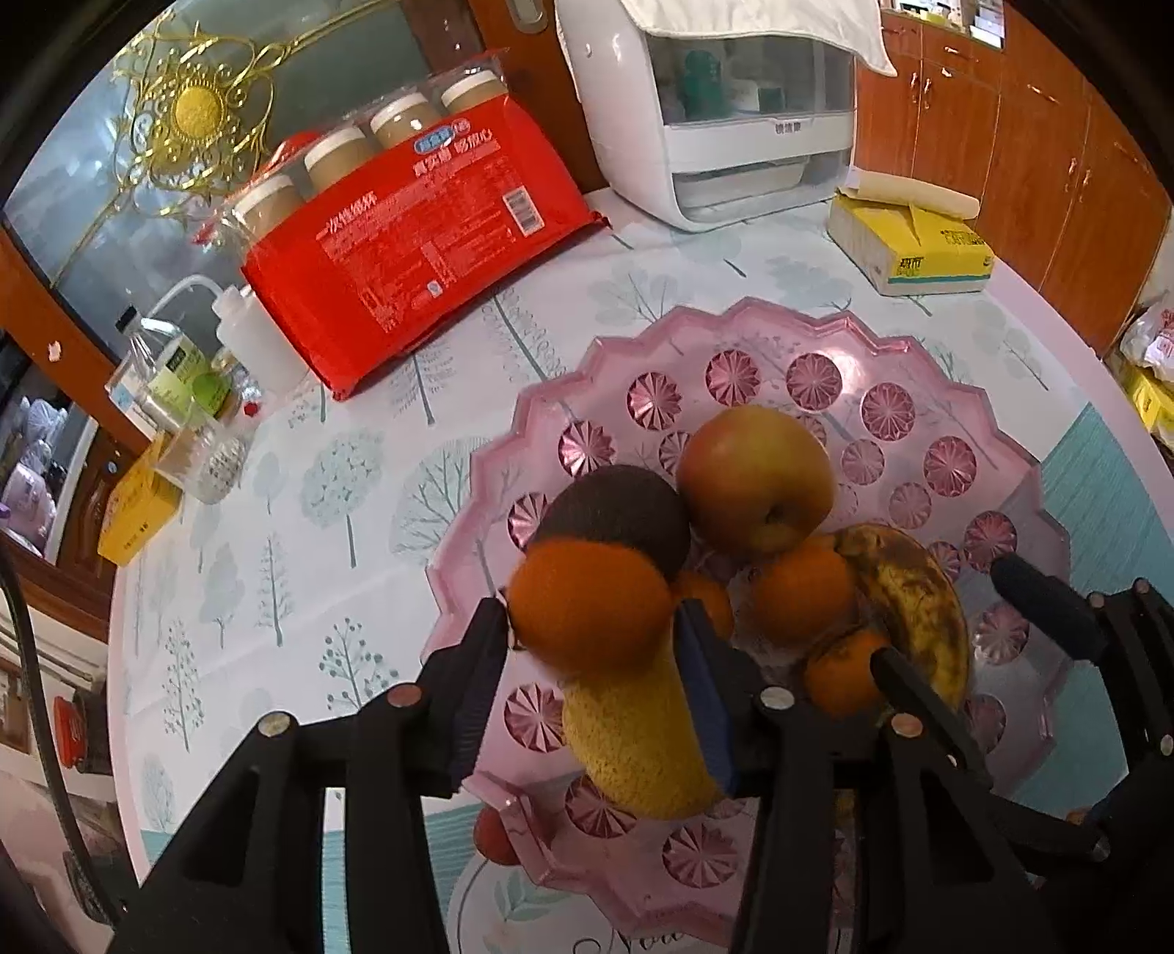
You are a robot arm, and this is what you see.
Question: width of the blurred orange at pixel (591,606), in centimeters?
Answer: Something like 4.2 centimeters.

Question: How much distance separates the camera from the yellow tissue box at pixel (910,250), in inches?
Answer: Depth: 9.3 inches.

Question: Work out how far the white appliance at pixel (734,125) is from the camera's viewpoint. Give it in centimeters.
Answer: 24.8 centimeters, roughly.

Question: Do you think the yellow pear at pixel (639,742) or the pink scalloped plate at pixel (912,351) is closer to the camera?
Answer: Looks like the yellow pear.

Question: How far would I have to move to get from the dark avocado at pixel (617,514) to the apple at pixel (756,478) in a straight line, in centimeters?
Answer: I'd say 5.5 centimeters.

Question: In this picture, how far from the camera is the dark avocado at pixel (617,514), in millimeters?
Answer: Roughly 159 millimeters from the viewpoint.

